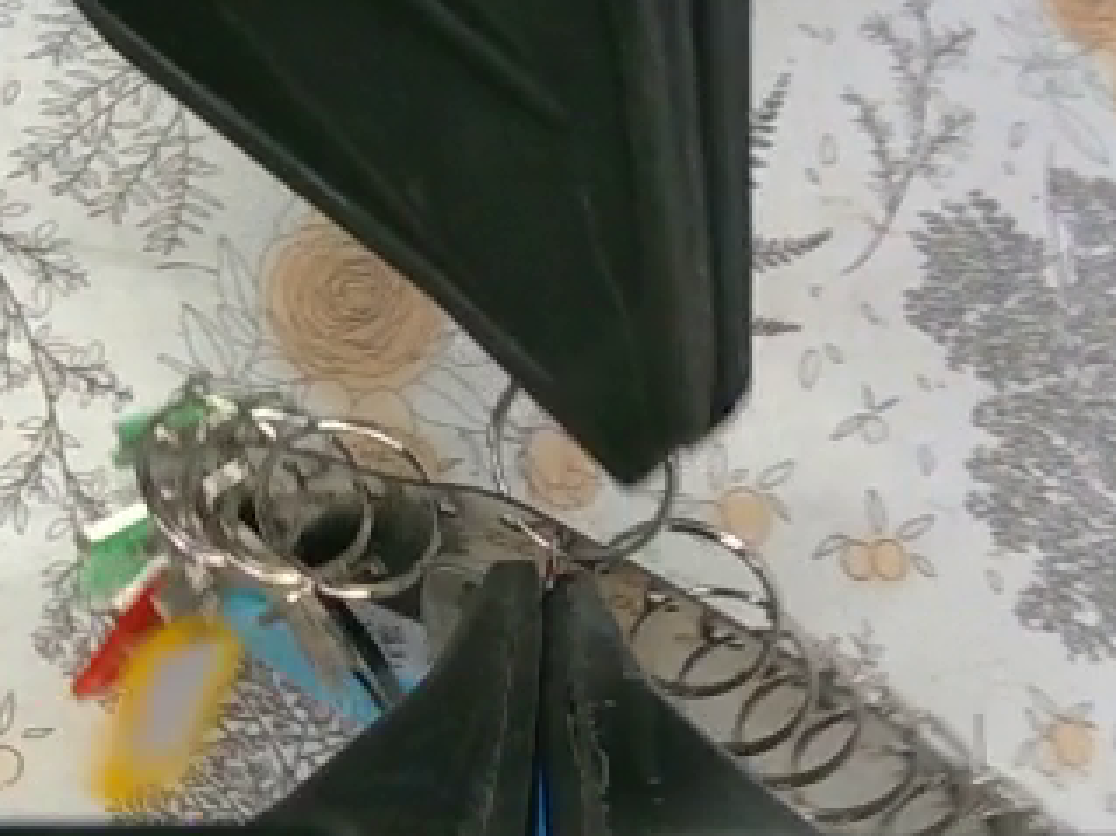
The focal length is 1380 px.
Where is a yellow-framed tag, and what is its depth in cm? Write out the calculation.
Position in the image: (176, 708)
Endpoints: (117, 683), (205, 733)
Span in the image = √((205 − 117)² + (733 − 683)²) = 101 px
Real span ≈ 1.9 cm
Depth = focal length × real span ÷ span in the image = 1380 × 1.9 ÷ 101 = 26.0 cm
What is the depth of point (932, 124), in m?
0.353
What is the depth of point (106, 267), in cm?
28.0
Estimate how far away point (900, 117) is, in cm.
35.1
